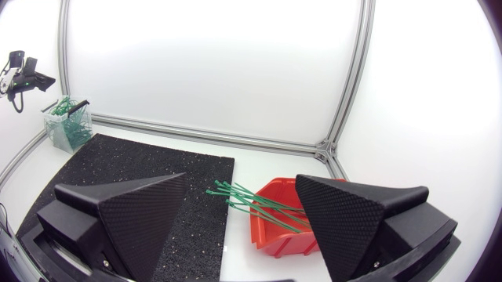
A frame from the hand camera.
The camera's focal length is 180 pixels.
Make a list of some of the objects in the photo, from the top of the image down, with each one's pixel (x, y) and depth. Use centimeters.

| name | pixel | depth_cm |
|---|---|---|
| red plastic bin | [277, 241] | 26.5 |
| black speckled mat | [193, 248] | 30.4 |

